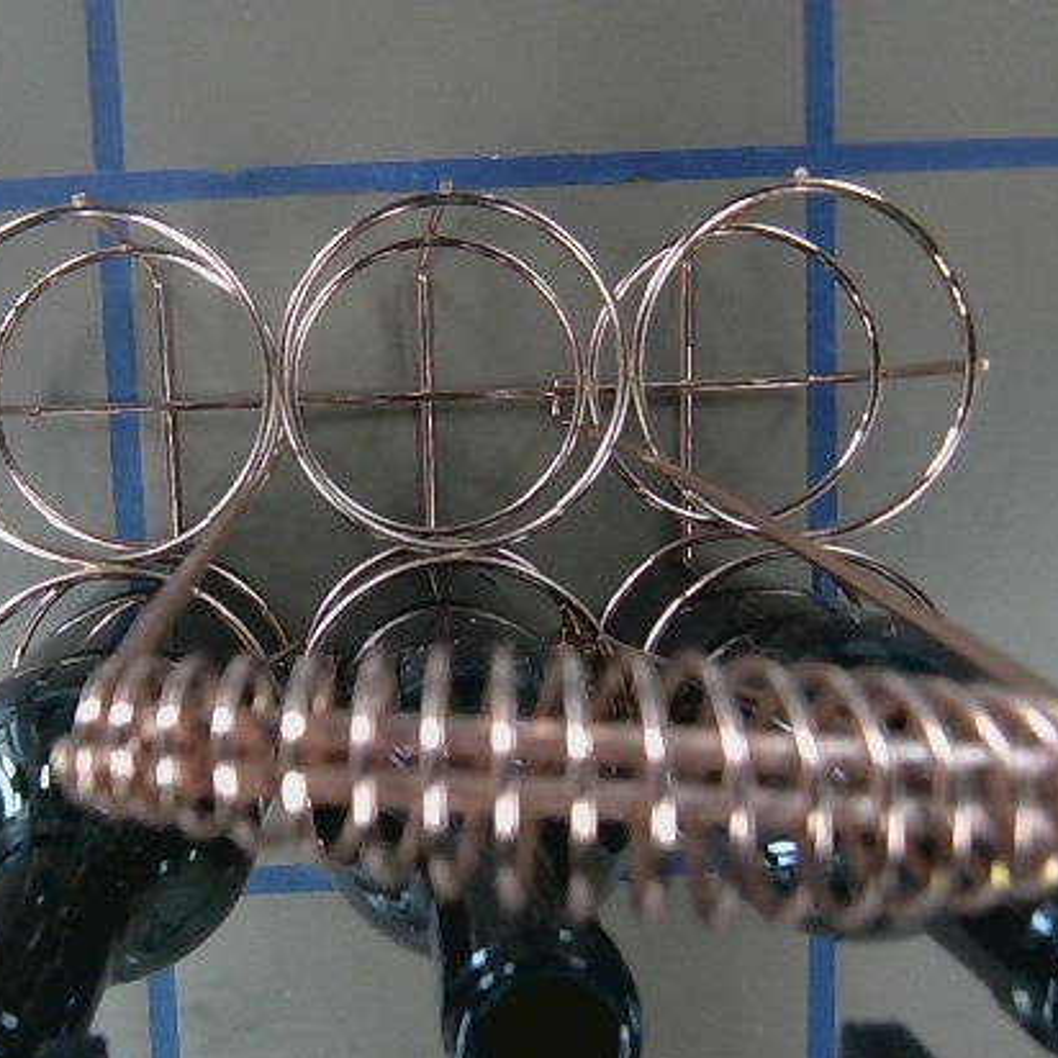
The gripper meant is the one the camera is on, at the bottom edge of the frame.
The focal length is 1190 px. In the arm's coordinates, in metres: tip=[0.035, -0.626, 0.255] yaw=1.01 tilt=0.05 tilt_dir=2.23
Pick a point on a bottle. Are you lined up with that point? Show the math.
Bottle: at (73, 900)
Spot straight below the gripper: (462, 1032)
Gap right in the picture: about -0.060 m
Gap up in the picture: about 0.011 m
Picture right, in the arm's axes = (cos(yaw), sin(yaw)) = (cos(1.01), sin(1.01)) = (0.532, 0.847)
Picture up, in the arm's axes = (-sin(yaw), cos(yaw)) = (-0.847, 0.532)
Move = gap right * picture right + gap up * picture up = -0.060 * (0.532, 0.847) + 0.011 * (-0.847, 0.532) = (-0.041, -0.045) m
Goal = tip + move = (0.035, -0.626) + (-0.041, -0.045) = (-0.006, -0.671) m
Length of the move = sqrt((-0.041)^2 + (-0.045)^2) = 0.061 m
Lined up (within 0.02 m)? 0.061 >= 0.02, so no
